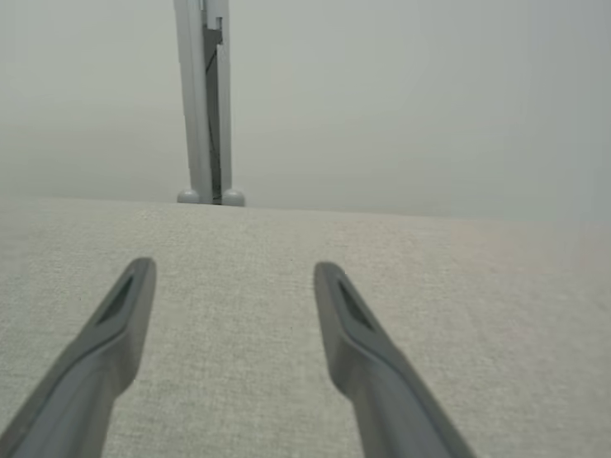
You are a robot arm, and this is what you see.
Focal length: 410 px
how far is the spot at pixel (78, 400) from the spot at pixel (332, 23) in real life 59.0 centimeters
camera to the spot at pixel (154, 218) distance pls 34.5 centimeters
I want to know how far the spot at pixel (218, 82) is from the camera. 59.8 centimeters
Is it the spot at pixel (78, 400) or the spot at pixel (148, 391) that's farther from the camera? The spot at pixel (148, 391)
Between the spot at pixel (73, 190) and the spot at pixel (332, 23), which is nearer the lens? The spot at pixel (332, 23)
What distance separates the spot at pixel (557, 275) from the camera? 30.8 centimeters
